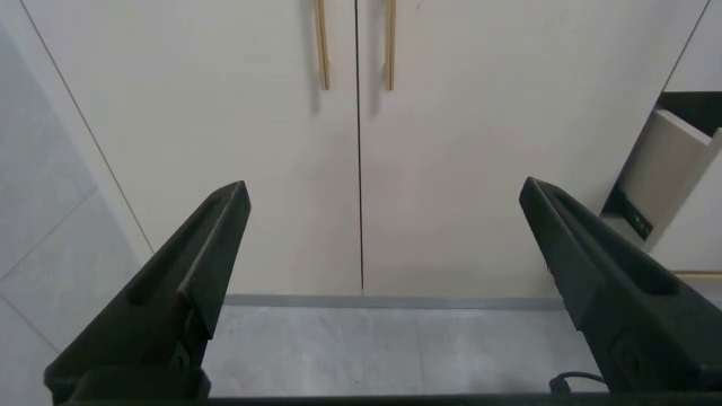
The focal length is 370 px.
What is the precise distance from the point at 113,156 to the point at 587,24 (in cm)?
68.7

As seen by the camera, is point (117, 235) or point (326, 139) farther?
point (117, 235)

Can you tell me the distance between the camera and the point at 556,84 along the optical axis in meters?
0.479

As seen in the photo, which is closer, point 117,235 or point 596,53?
point 596,53

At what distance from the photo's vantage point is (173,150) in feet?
1.843

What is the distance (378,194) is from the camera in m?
0.604

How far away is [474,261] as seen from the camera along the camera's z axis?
0.697 metres

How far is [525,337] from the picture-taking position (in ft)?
2.647

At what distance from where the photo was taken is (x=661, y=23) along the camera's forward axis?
0.428 m

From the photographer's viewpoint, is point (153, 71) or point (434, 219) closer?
point (153, 71)

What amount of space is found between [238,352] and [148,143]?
0.480 m

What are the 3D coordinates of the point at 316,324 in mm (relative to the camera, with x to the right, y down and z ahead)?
(-98, 264, 843)

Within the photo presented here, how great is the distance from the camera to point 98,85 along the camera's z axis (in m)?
0.500

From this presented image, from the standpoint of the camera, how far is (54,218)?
536 mm

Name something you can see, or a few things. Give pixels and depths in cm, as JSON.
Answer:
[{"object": "cabinet doors", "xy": [366, 135], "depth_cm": 53.7}]

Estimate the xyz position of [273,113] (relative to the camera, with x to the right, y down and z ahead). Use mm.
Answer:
(-121, -136, 518)

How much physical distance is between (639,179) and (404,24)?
423mm

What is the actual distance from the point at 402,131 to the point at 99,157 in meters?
0.475
